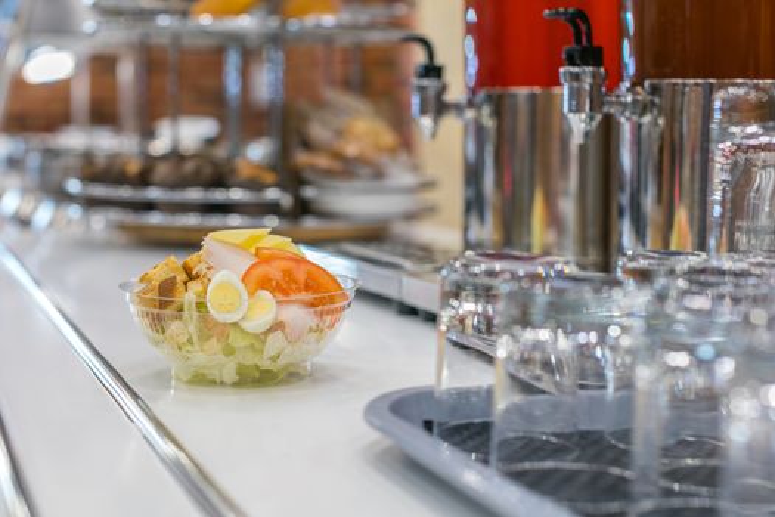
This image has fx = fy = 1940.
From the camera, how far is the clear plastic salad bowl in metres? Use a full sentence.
Seen from the camera, the clear plastic salad bowl lies at a depth of 1.30 meters.
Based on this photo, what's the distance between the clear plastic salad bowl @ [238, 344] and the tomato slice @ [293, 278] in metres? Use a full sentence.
The tomato slice @ [293, 278] lies at a distance from the clear plastic salad bowl @ [238, 344] of about 0.06 meters.
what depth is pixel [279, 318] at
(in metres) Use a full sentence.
The estimated depth of pixel [279, 318] from the camera is 1.30 meters.
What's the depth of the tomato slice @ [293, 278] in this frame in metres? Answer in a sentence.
The camera's distance to the tomato slice @ [293, 278] comes out to 1.32 meters.
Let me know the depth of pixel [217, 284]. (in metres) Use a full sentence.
Relative to the camera, pixel [217, 284] sits at a depth of 1.28 meters.
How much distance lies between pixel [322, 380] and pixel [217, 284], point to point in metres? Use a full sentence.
Measured point to point, pixel [322, 380] and pixel [217, 284] are 0.12 meters apart.
